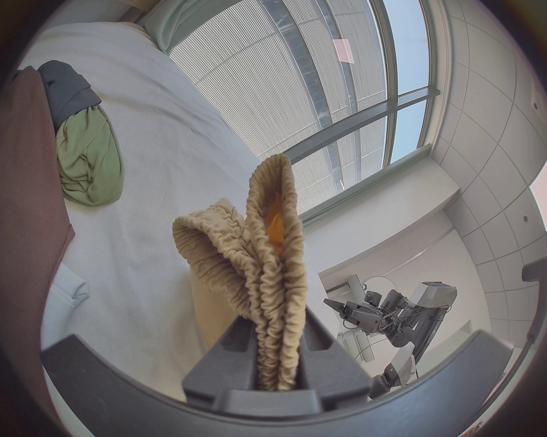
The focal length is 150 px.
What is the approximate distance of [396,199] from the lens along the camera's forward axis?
175.6 centimetres

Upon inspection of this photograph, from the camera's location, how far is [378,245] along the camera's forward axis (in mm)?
1834

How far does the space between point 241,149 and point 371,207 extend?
194.8cm

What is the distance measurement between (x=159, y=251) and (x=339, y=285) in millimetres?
2692

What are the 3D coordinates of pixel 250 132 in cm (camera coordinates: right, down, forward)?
(-20.1, -75.7, 117.3)

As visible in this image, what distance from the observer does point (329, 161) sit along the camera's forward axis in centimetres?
166.0

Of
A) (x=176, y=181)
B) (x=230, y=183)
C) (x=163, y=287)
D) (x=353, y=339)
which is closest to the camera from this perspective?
(x=163, y=287)

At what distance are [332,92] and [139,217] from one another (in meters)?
1.590

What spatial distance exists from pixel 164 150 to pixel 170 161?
28 mm

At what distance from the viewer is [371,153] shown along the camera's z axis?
1732 millimetres

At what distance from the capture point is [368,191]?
6.443 ft

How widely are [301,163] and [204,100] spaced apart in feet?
3.797

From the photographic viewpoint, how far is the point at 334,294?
2.268 meters

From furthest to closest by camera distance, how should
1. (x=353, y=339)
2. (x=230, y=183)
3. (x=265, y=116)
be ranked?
(x=353, y=339)
(x=265, y=116)
(x=230, y=183)

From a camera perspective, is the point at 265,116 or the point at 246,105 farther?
the point at 265,116

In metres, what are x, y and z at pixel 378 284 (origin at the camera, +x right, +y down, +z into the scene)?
(1.793, 1.132, 2.064)

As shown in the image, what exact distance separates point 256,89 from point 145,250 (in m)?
1.238

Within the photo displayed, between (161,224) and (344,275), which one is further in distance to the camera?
(344,275)

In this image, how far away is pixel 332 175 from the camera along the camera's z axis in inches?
73.76

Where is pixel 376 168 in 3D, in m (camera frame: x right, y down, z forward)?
(1.595, -0.779, 1.930)

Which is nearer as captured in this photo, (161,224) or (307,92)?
(161,224)

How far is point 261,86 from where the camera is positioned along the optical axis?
862 mm

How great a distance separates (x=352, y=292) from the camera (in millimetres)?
1980
